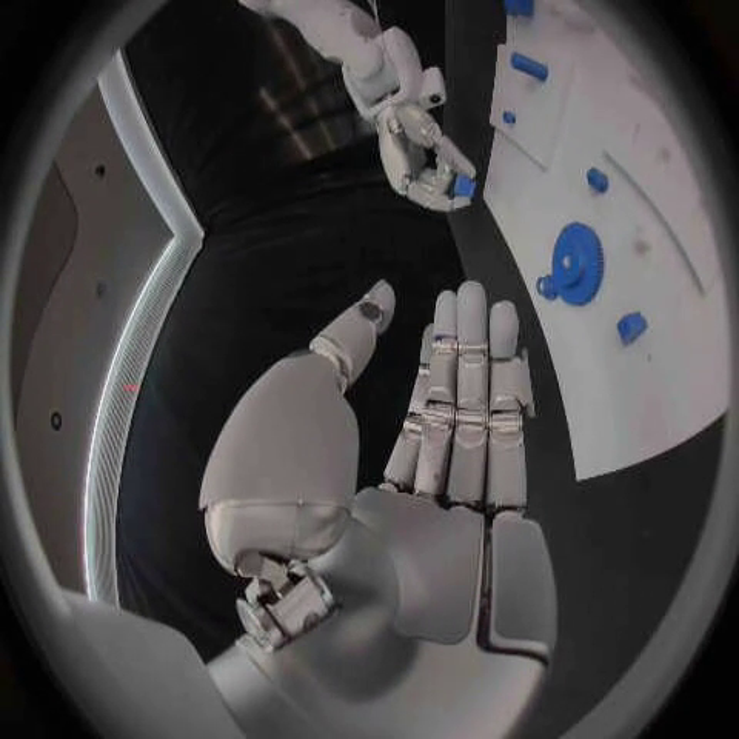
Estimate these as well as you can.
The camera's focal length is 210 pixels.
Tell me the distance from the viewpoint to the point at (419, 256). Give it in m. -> 1.006 meters.
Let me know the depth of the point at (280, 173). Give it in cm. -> 121.4 centimeters.
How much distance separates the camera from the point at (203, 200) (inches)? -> 45.3 inches.
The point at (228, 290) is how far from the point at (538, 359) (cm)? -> 135.9 centimeters.
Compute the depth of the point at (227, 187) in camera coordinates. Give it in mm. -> 1147 millimeters.
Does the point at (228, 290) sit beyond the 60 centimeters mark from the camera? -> Yes.
